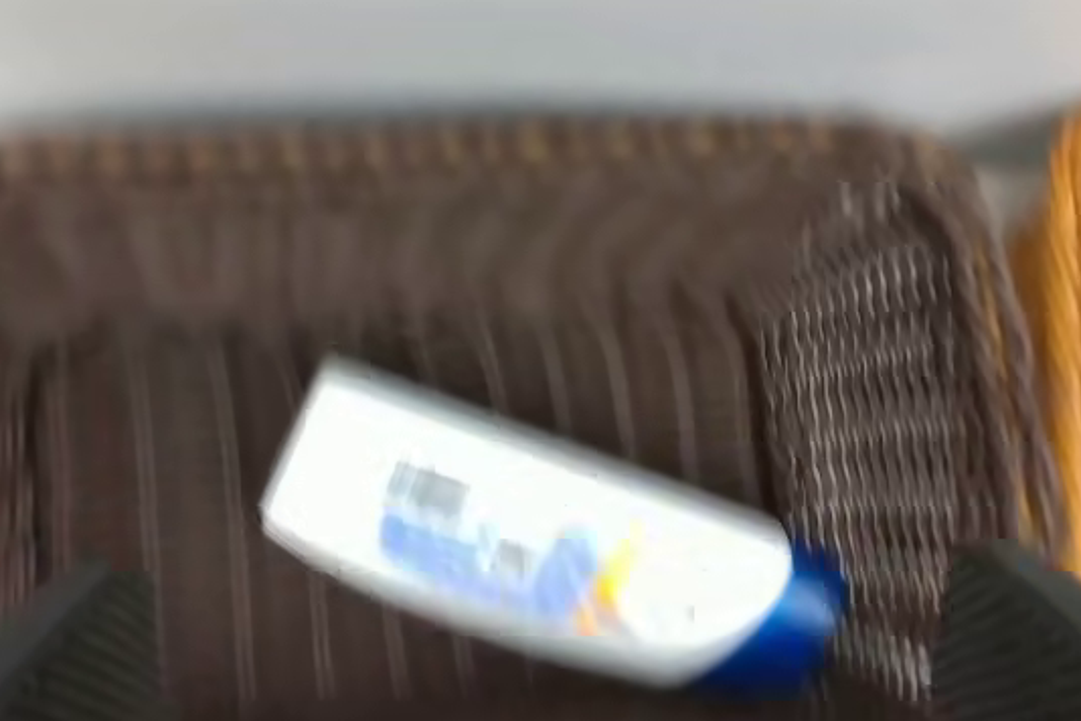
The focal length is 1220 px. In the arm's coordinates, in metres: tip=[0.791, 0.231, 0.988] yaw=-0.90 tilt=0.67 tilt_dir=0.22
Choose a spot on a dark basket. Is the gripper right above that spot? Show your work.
Dark basket: pixel (865, 363)
Going straight down, the gripper lands at: (231, 546)
Gap right in the picture ≈ 0.195 m
Gap up in the picture ≈ 0.056 m
Picture right, in the arm's axes = (cos(yaw), sin(yaw)) = (cos(-0.90), sin(-0.90)) = (0.622, -0.783)
Picture up, in the arm's axes = (-sin(yaw), cos(yaw)) = (0.783, 0.622)
Move = gap right × picture right + gap up × picture up = 0.195 × (0.622, -0.783) + 0.056 × (0.783, 0.622) = (0.165, -0.118) m
Target = tip + move = (0.791, 0.231) + (0.165, -0.118) = (0.956, 0.113) m
Length of the move = √(0.165² + (-0.118)²) = 0.203 m
Lined up (within 0.02 m)? 0.203 ≥ 0.02, so no
